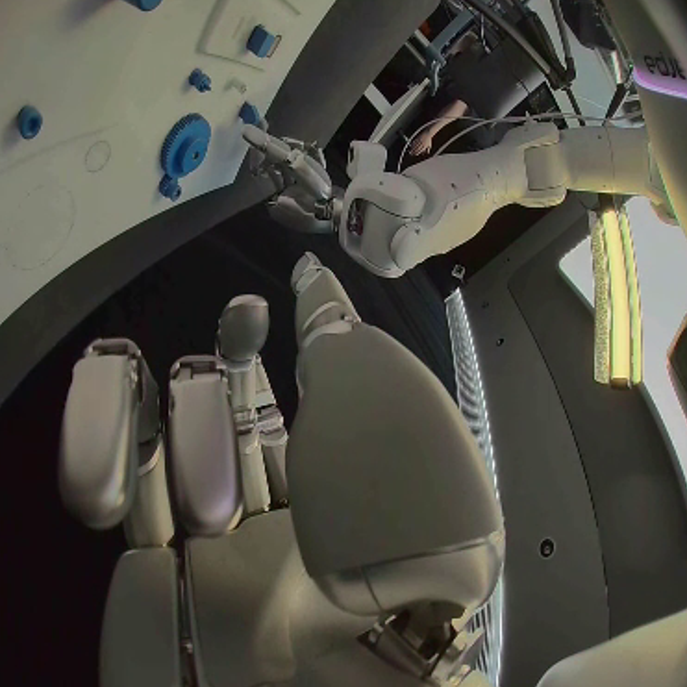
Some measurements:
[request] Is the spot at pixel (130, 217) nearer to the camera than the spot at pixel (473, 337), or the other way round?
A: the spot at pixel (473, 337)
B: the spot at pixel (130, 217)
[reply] B
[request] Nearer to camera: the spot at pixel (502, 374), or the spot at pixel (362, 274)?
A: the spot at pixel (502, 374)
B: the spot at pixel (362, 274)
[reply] B
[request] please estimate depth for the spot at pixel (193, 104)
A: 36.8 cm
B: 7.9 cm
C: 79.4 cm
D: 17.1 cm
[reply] D
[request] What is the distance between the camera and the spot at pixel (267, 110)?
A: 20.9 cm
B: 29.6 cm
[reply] B
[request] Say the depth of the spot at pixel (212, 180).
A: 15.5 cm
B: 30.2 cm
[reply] B
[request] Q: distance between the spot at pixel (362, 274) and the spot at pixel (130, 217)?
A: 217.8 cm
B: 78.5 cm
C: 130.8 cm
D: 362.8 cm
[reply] C
